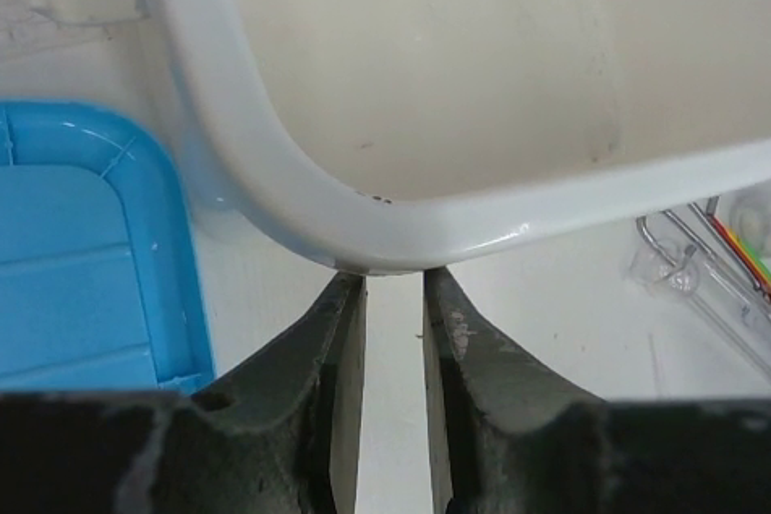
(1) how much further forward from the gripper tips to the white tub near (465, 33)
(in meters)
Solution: Approx. 0.221 m.
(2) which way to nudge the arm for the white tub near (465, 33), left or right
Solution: Right, no doubt.
